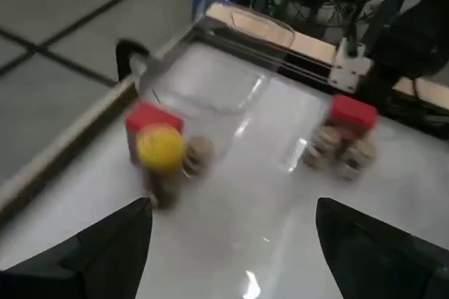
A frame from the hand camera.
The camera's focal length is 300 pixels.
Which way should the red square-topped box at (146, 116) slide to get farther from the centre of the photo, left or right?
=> left
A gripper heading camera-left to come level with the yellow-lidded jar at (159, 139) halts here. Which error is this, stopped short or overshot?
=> stopped short
